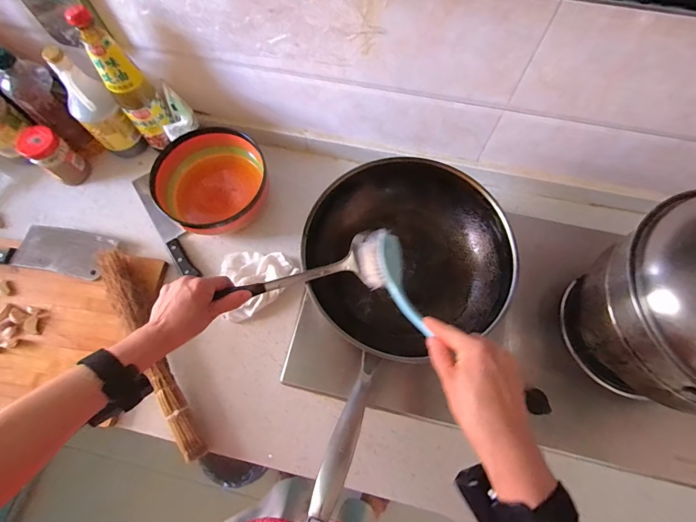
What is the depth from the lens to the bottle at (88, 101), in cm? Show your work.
Edge pixels: (46, 46), (131, 156)
True size across the view ≈ 25.4 cm
Size in the image = √((131 - 46)² + (156 - 46)²) = 139 px
Focal length ≈ 360 px
Distance = focal length × true size / size in the image = 360 × 25.4 / 139 = 65.8 cm
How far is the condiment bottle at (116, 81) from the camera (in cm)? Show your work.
Edge pixels: (70, 6), (170, 141)
True size across the view ≈ 28.9 cm
Size in the image = √((170 - 70)² + (141 - 6)²) = 168 px
Distance = focal length × true size / size in the image = 360 × 28.9 / 168 = 61.9 cm
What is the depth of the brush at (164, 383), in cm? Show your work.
Edge pixels: (108, 251), (203, 456)
True size across the view ≈ 37.1 cm
Size in the image = √((203 - 108)² + (456 - 251)²) = 226 px
Distance = focal length × true size / size in the image = 360 × 37.1 / 226 = 59.1 cm
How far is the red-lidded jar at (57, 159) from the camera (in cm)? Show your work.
Edge pixels: (20, 131), (89, 177)
True size across the view ≈ 15.9 cm
Size in the image = √((89 - 20)² + (177 - 131)²) = 83 px
Distance = focal length × true size / size in the image = 360 × 15.9 / 83 = 69.0 cm
